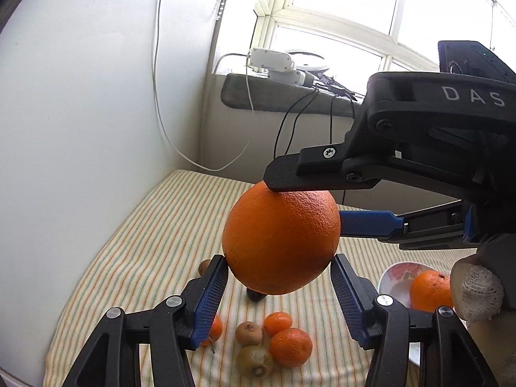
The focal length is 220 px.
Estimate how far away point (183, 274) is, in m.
0.225
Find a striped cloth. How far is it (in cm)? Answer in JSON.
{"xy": [146, 263], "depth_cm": 22.2}
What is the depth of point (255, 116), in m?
0.474
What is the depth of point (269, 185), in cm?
10.0
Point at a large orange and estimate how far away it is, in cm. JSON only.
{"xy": [280, 240], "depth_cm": 9.7}
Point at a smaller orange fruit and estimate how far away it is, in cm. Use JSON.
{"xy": [279, 320], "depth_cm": 18.6}
